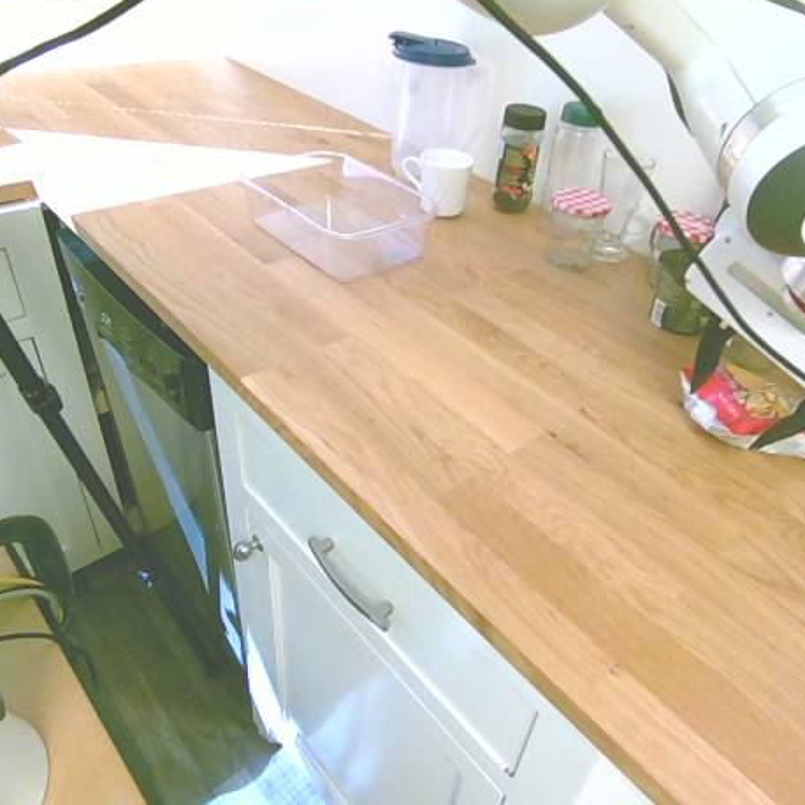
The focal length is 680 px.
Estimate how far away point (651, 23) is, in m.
0.40
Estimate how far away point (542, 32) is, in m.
0.30
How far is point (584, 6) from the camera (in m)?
0.27
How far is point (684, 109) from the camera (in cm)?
45.5
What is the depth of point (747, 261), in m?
0.53
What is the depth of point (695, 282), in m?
0.58
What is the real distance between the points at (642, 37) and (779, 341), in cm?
25.9
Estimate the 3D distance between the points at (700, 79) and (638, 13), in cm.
6.9
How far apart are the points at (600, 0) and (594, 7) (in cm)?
0.5
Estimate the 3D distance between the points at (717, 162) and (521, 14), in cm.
19.7
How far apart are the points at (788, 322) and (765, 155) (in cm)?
19.0
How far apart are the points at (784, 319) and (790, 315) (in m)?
0.004
